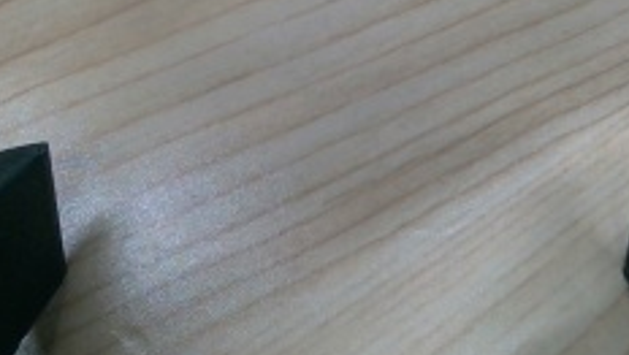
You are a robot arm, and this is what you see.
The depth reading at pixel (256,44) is 9.5 cm.
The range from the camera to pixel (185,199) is 8.4 cm.
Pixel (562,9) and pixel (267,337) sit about 7.3 cm from each other.
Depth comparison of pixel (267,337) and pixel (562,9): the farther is pixel (562,9).
